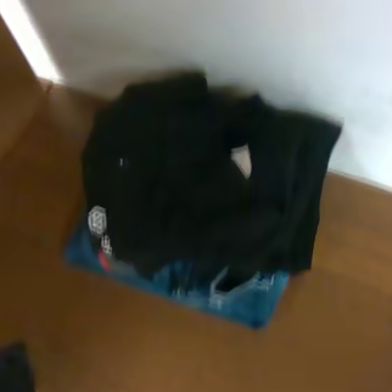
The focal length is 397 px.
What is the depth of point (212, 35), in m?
0.452
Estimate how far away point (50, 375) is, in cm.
48.0
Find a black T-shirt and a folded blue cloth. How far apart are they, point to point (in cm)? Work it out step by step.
Black T-shirt: at (202, 183), depth ~ 40.8 cm
Folded blue cloth: at (234, 292), depth ~ 46.1 cm
Gap across the image ~ 12.7 cm
Depth gap = 46.1 - 40.8 = 5.3 cm
Straight-line distance = sqrt(gap across the image**2 + depth gap**2) = sqrt(12.7**2 + 5.3**2) = 13.8 cm
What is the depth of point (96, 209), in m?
0.427
